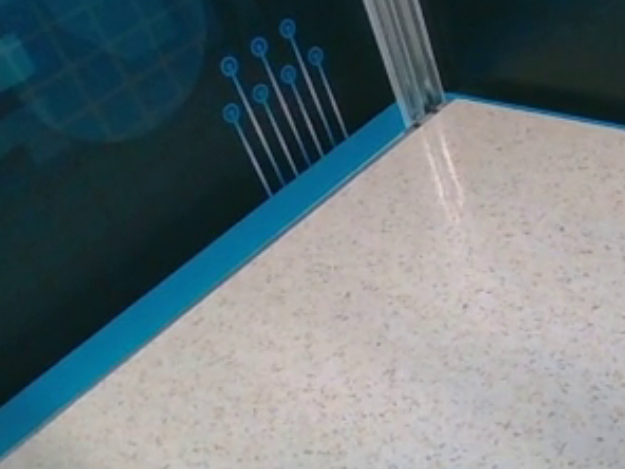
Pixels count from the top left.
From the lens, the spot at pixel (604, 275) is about 57.6 centimeters away.
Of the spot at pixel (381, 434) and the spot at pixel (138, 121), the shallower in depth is the spot at pixel (381, 434).
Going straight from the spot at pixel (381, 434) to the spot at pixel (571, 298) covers 16.6 centimeters.
